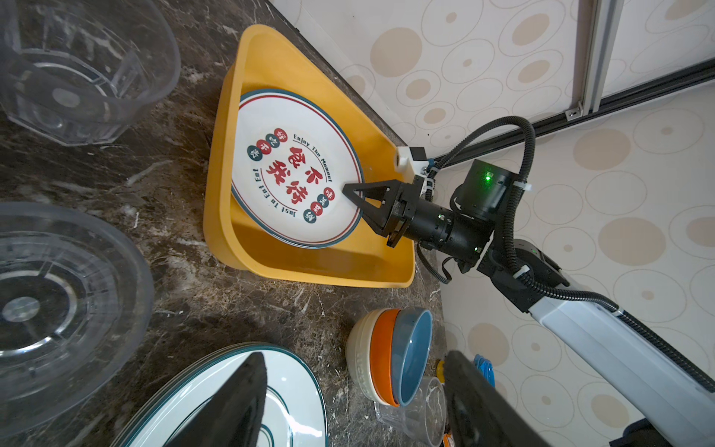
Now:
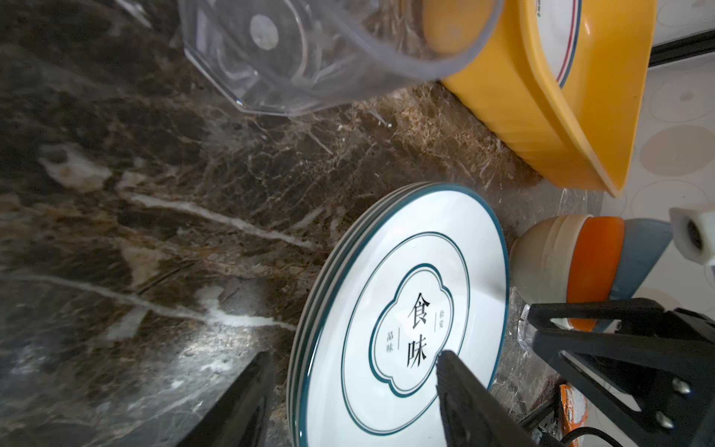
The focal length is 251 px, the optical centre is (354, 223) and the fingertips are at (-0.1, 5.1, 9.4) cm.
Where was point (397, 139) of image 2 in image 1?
[192, 318]
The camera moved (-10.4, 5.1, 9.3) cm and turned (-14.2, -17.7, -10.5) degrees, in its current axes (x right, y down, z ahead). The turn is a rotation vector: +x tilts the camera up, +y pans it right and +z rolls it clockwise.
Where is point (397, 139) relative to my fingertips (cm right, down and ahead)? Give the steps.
In image 1: (192, 318)
Lens distortion: small
Without the rotation = (192, 318) rotated by (14.2, 17.7, 10.5) degrees = (284, 225)
Parallax in x = 284 - 397 = -113 px
Pixels from centre = 284 - 354 = -70 px
Depth = (focal length * move right - pixels from centre * move ahead) / parallax = (251 * (-10.4) - (-70) * 9.3) / (-113) = (-2610.4 - (-651)) / (-113) = -1959.4 / (-113) = 17.3 cm
Right of the camera ≈ 3.0 cm
Down from the camera ≈ -5.4 cm
Offset = (right, down, depth) - fingertips = (3.0, -5.4, 17.3) - (-0.1, 5.1, 9.4) = (3.1, -10.5, 7.9) cm
Between the fingers? no
